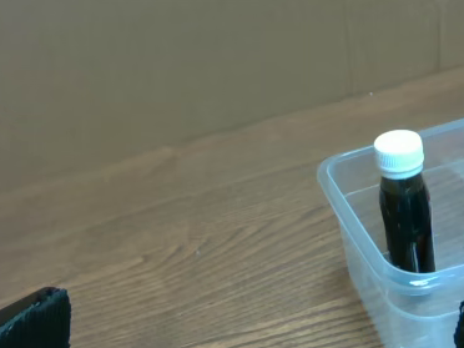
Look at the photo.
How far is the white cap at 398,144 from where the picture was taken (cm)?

25.7 centimeters.

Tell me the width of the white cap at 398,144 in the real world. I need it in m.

0.028 meters.

